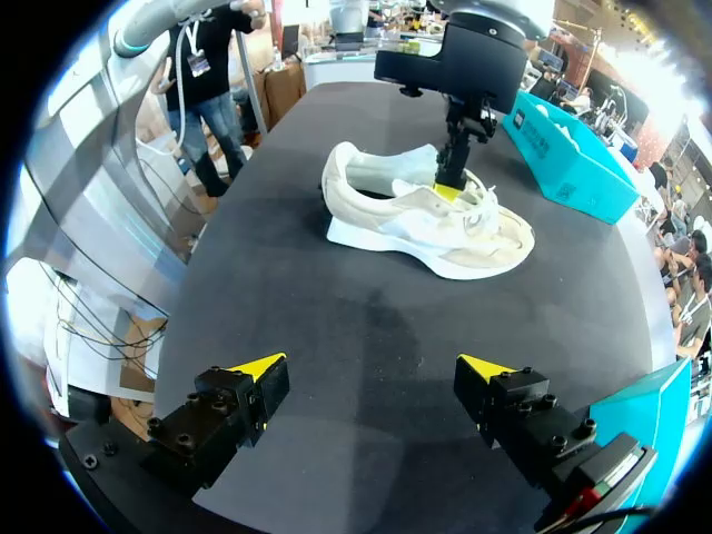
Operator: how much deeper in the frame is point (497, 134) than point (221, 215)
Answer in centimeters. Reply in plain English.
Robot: 16 cm behind.
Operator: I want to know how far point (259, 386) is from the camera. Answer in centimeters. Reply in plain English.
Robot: Around 8 cm.
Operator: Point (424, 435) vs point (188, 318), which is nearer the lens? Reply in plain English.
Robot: Point (424, 435) is in front.
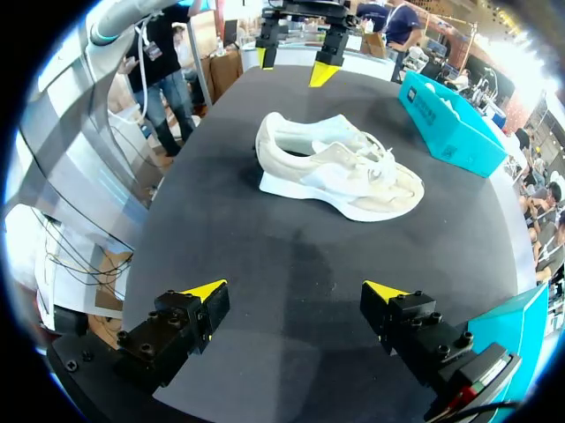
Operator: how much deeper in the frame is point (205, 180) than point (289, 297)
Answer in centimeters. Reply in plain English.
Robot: 9 cm behind.
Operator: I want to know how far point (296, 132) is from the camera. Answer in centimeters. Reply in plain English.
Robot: Around 27 cm.
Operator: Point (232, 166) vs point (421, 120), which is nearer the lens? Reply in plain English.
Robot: Point (232, 166) is in front.
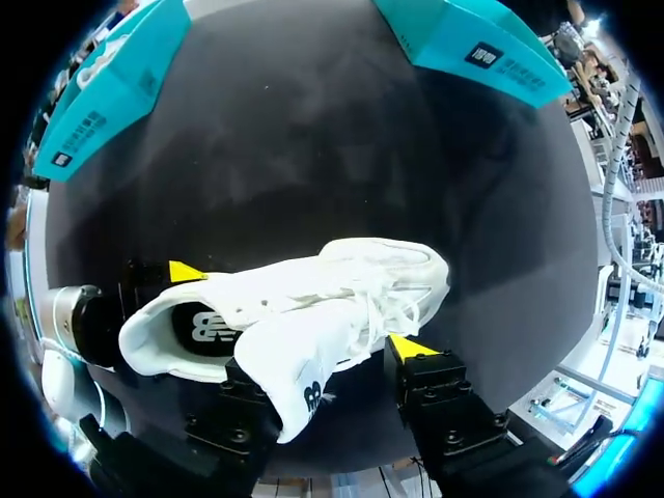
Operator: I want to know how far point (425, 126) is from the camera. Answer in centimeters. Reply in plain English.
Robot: Around 23 cm.
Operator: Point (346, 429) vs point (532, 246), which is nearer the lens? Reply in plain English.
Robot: Point (346, 429) is in front.
